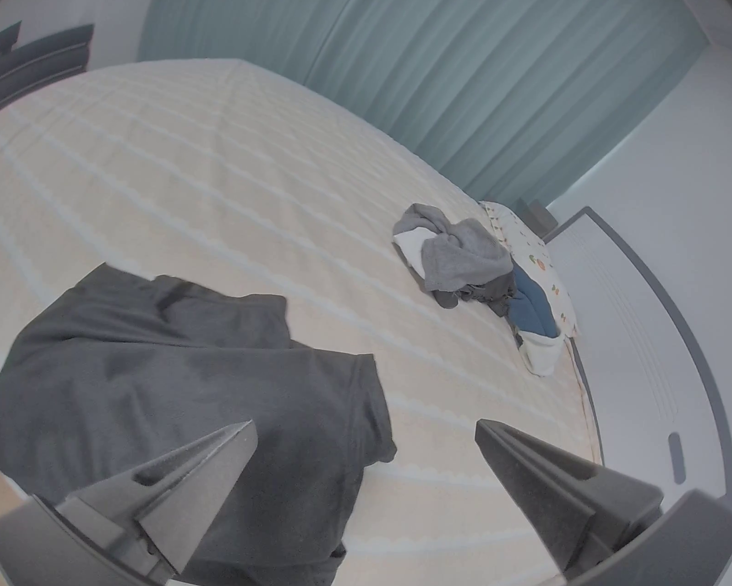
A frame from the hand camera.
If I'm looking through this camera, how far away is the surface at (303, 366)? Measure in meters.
~0.208 meters
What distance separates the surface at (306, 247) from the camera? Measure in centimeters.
~31.3 centimeters
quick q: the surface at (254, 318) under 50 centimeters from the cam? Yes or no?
yes
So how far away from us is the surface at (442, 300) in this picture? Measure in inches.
~15.8 inches
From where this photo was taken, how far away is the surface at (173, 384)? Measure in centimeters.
~14.0 centimeters
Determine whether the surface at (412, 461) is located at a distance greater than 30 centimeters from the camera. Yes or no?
no
